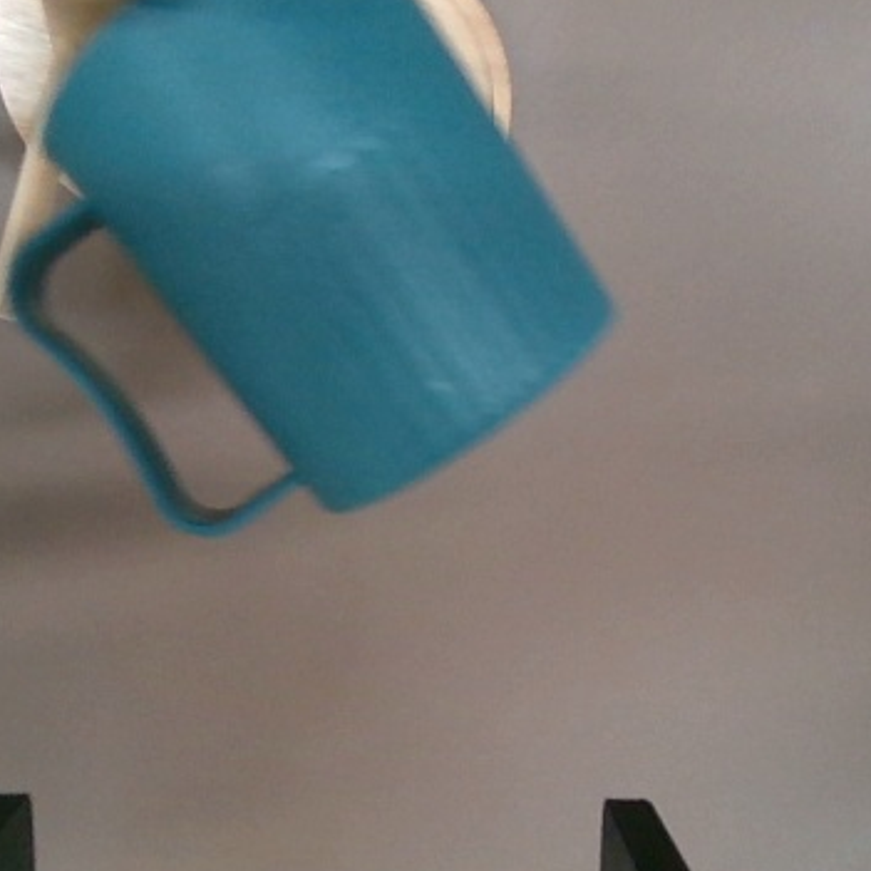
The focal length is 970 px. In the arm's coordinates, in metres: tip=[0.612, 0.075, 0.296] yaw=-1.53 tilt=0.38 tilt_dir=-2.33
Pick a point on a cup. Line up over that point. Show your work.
Cup: at (271, 130)
Where the gripper would land: (178, 367)
Offset right in the picture ≈ 0.004 m
Offset up in the picture ≈ 0.111 m
Picture right, in the arm's axes = (cos(yaw), sin(yaw)) = (cos(-1.53), sin(-1.53)) = (0.041, -0.999)
Picture up, in the arm's axes = (-sin(yaw), cos(yaw)) = (0.999, 0.041)
Move = offset right · picture right + offset up · picture up = 0.004 · (0.041, -0.999) + 0.111 · (0.999, 0.041) = (0.111, 0.001) m
New position = tip + move = (0.612, 0.075) + (0.111, 0.001) = (0.723, 0.076) m
Distance to move = √(0.111² + 0.001²) = 0.111 m
Lined up already (within 0.02 m)? 0.111 ≥ 0.02, so no
